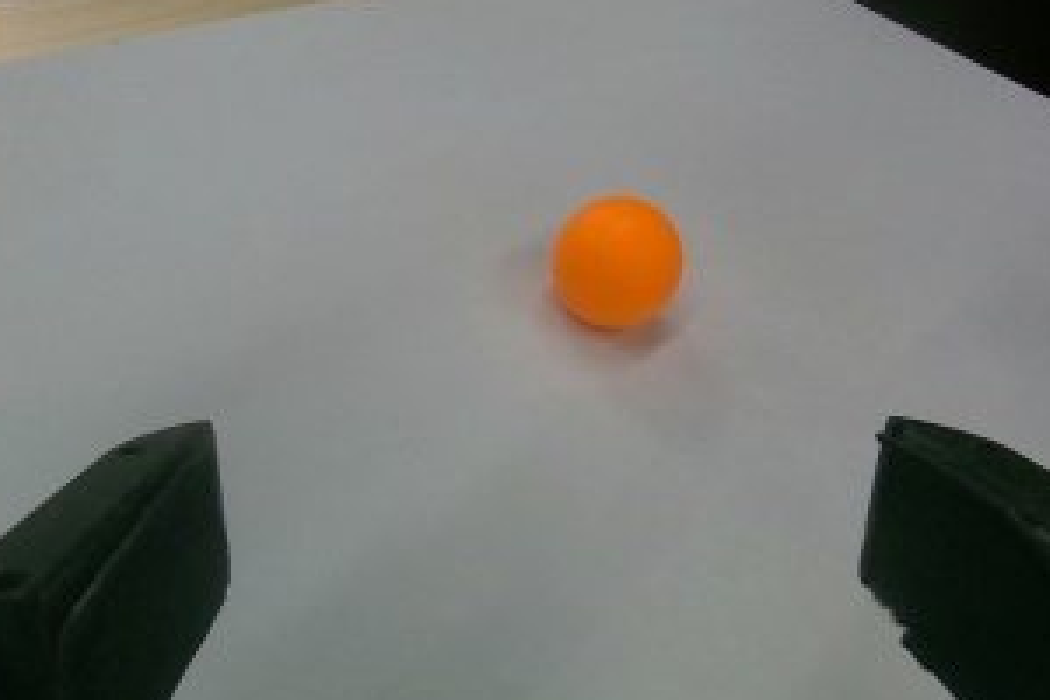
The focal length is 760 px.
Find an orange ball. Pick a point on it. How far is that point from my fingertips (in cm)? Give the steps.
Where the fingertips would meet: pixel (538, 453), depth ~ 11.2 cm
Orange ball: pixel (614, 257), depth ~ 21.6 cm
Forward = object depth - fingertip depth = 21.6 - 11.2 = 10.4 cm
Right of the fingertips ~ 3.2 cm
Down from the fingertips ~ -5.0 cm
Total distance = sqrt(forward**2 + right**2 + down**2) = sqrt(10.4**2 + 3.2**2 + (-5.0)**2) = 12.0 cm
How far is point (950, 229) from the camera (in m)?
0.31
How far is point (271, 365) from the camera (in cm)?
21.0
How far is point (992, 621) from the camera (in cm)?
6.1
